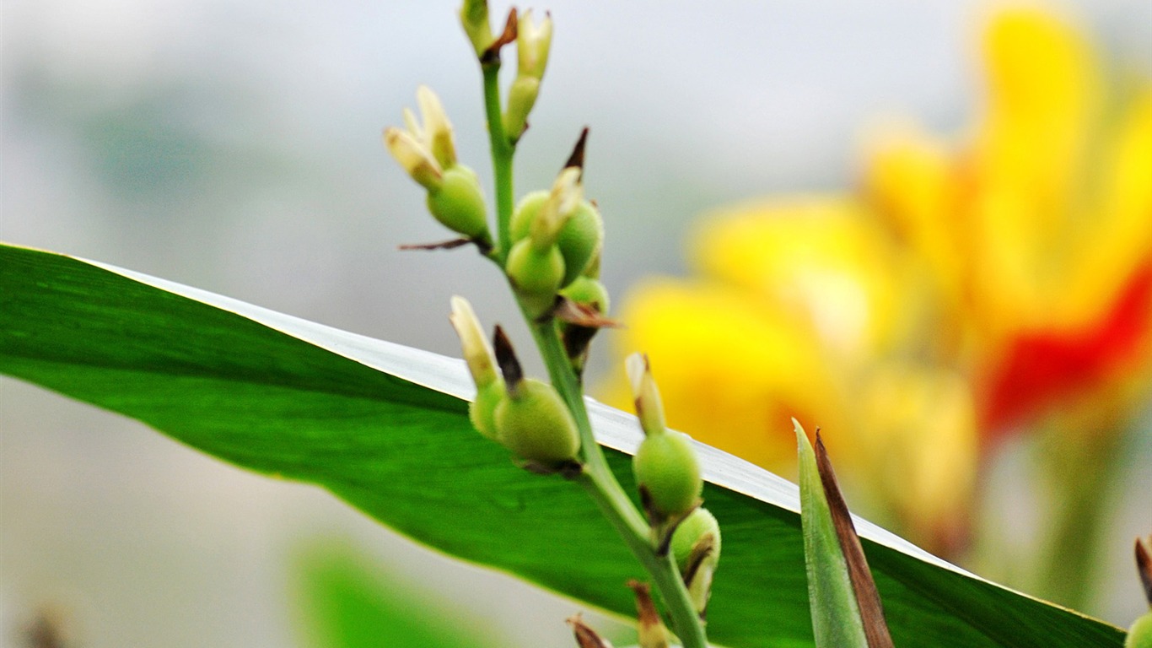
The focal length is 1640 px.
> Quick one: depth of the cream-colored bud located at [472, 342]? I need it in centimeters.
Estimated at 25.0 cm.
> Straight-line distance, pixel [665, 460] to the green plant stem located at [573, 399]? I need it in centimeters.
It's about 1.7 cm.
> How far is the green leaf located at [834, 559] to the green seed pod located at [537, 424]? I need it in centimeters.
About 5.6 cm.
